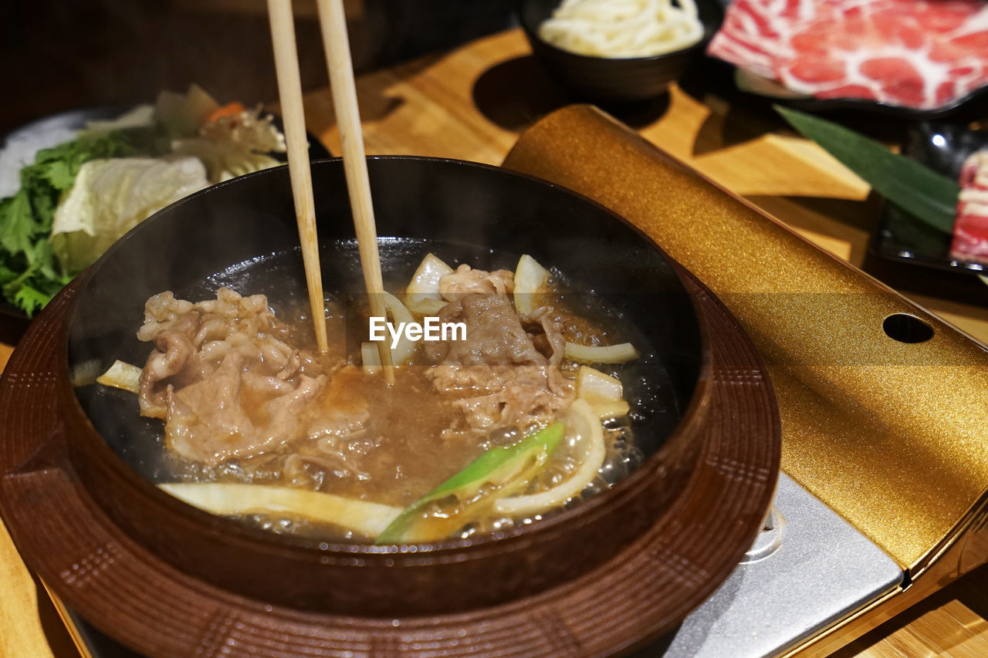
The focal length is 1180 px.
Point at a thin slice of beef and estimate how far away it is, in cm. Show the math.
Location: (225, 376)
Opposite edges: (145, 323), (309, 432)
Size in pixels = √((309 − 145)² + (432 − 323)²) = 197 px
Real size ≈ 7.9 cm
Depth = focal length × real size / size in pixels = 1180 × 7.9 / 197 = 47.3 cm
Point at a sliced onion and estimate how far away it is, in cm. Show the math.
Location: (285, 504)
Opposite edges: (158, 486), (395, 517)
Size in pixels = √((395 − 158)² + (517 − 486)²) = 239 px
Real size ≈ 8.6 cm
Depth = focal length × real size / size in pixels = 1180 × 8.6 / 239 = 42.5 cm
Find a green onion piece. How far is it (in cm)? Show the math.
Location: (478, 477)
Opposite edges: (377, 537), (563, 426)
Size in pixels = √((563 − 377)² + (537 − 426)²) = 217 px
Real size ≈ 8.1 cm
Depth = focal length × real size / size in pixels = 1180 × 8.1 / 217 = 44.0 cm
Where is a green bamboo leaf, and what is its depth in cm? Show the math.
Location: (885, 169)
Opposite edges: (775, 106), (955, 214)
Size in pixels = √((955 − 775)² + (214 − 106)²) = 210 px
Real size ≈ 11.4 cm
Depth = focal length × real size / size in pixels = 1180 × 11.4 / 210 = 64.1 cm
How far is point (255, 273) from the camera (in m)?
0.543
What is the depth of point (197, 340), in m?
0.477
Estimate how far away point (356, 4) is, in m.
0.858
